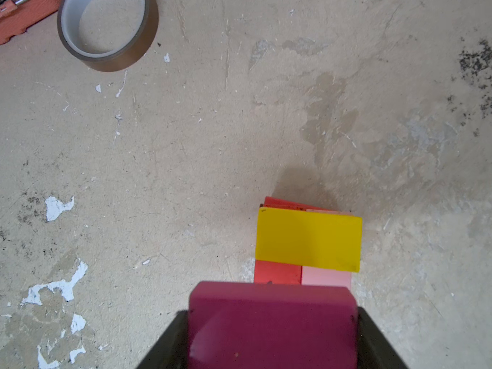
[request] Quick check: is the yellow block at 301,238 more than 1.9 inches wide? True or false?
[reply] False.
[request] Hey, how would you shift the pale pink block at 315,277 so it ends up where the yellow block at 301,238 is? Use the camera's left/right, up/down and forward/back. Report lengths in inches. No need to be exact. Use signs: + is right and up and forward.
[reply] [0, 1, 0]
